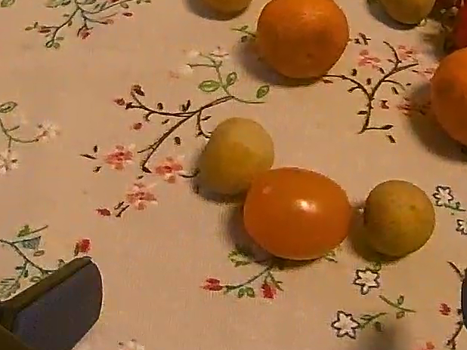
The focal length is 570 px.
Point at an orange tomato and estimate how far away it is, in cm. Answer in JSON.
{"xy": [297, 213], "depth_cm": 17.7}
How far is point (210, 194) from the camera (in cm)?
20.2
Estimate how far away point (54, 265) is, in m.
0.18
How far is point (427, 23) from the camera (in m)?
0.26
